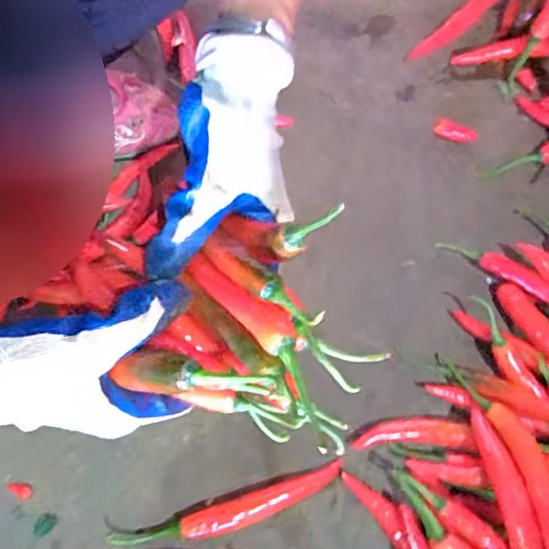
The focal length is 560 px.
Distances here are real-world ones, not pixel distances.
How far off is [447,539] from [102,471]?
0.876 ft

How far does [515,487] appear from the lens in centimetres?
40.7

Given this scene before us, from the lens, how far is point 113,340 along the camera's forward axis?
0.266 meters

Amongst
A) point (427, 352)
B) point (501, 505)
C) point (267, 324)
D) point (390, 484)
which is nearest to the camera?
point (267, 324)

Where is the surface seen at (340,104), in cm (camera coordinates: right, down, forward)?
(7.0, -17.9, 59.8)

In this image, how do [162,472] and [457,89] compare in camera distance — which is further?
[457,89]

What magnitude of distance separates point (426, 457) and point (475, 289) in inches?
6.23

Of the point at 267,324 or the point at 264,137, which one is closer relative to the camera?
the point at 267,324

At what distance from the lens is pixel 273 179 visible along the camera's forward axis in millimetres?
317

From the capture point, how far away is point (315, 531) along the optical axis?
1.434 feet

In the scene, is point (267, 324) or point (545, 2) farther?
point (545, 2)

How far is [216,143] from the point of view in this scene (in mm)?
295

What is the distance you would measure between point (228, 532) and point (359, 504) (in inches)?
4.21

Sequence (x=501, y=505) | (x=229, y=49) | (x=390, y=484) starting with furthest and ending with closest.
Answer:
(x=390, y=484) → (x=501, y=505) → (x=229, y=49)

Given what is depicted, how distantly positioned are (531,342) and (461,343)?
56 millimetres

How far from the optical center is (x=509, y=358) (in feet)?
1.561

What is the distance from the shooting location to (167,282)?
0.296 metres

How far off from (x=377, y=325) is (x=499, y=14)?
0.393m

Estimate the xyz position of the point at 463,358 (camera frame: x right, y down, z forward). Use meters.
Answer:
(0.163, 0.073, 0.489)

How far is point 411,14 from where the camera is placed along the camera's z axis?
0.640 m

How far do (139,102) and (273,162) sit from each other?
28.2 cm

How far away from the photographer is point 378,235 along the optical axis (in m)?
0.532

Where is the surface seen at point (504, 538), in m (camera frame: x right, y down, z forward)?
(0.159, 0.183, 0.391)
